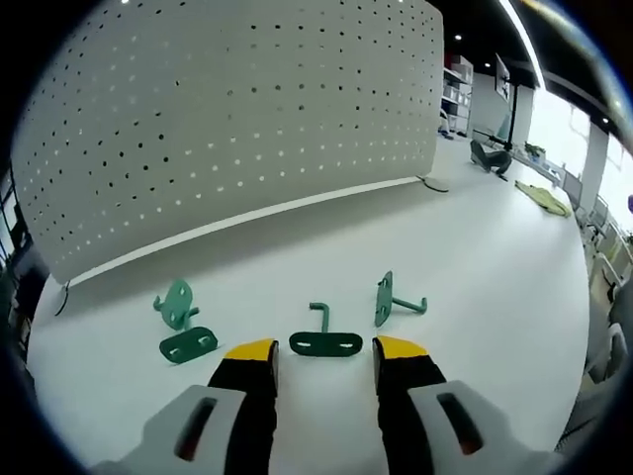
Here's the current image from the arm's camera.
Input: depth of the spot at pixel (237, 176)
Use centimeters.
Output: 21.3
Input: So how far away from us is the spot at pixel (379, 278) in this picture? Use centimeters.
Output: 17.5
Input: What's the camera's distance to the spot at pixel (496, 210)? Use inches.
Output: 11.3
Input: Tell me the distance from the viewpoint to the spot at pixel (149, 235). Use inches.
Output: 7.5
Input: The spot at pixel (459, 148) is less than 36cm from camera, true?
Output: No
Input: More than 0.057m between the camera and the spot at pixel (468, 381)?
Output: Yes
